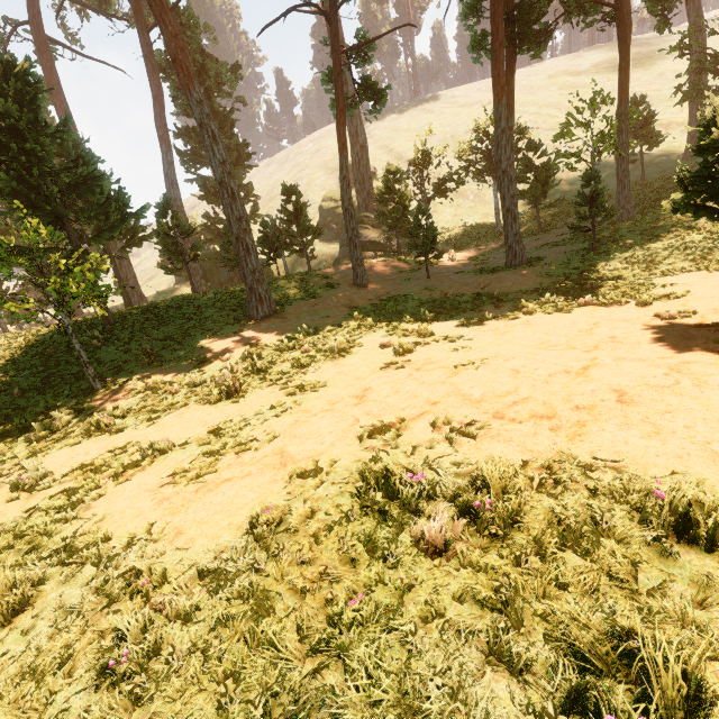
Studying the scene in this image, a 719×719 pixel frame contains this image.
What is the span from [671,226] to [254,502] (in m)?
22.4

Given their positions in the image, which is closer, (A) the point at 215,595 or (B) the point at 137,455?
(A) the point at 215,595

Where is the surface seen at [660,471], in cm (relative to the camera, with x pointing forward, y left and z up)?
(333, -278, -104)

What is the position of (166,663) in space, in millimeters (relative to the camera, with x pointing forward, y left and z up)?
(2566, 1375, -2169)

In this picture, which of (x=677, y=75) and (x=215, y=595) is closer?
(x=215, y=595)

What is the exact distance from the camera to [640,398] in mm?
4762

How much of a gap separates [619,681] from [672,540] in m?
1.22

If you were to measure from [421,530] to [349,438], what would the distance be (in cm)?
237

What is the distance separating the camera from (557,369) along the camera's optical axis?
619 cm

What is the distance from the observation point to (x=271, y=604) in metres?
2.90

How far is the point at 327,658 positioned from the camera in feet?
7.40

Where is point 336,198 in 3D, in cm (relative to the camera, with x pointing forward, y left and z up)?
(4088, 262, 1833)

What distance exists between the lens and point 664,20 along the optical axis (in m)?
17.0

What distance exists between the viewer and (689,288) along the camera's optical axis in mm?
11523

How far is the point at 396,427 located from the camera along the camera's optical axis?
5.35 meters

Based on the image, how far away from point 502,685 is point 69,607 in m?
3.92

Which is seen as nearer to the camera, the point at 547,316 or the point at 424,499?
the point at 424,499

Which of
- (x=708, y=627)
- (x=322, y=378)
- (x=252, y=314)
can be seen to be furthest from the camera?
(x=252, y=314)

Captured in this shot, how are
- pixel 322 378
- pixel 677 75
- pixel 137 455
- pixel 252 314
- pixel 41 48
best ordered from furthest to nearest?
pixel 41 48
pixel 677 75
pixel 252 314
pixel 322 378
pixel 137 455

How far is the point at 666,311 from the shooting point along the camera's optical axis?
31.2 feet

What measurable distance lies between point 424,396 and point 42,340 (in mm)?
20807

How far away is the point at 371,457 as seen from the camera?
467cm

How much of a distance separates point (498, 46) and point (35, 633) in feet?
76.3
